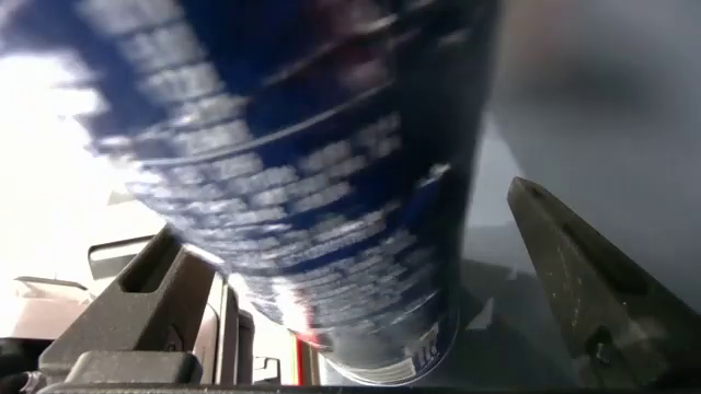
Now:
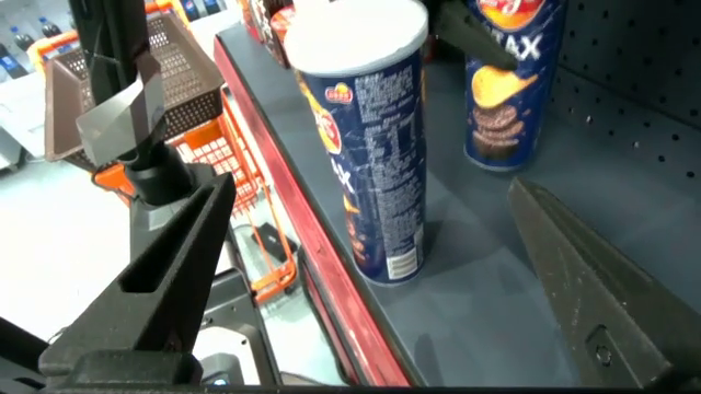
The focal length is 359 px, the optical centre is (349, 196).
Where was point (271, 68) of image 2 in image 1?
out of view
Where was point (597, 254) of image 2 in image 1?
on the gripper
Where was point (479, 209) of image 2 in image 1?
hidden
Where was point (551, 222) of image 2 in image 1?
on the gripper
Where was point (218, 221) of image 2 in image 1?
on the gripper
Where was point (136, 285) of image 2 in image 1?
on the gripper
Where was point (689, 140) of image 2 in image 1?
out of view
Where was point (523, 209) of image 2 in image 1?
on the gripper
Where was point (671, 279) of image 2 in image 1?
out of view
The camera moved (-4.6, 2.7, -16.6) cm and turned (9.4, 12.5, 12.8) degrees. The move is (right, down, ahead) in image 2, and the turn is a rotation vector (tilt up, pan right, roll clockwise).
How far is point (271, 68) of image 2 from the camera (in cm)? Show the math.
In image 1: out of view, so can't triangulate
Depth: about 58.5 cm
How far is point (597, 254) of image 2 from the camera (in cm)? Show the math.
In image 1: it moves with the camera, so can't triangulate
Depth: about 8.3 cm
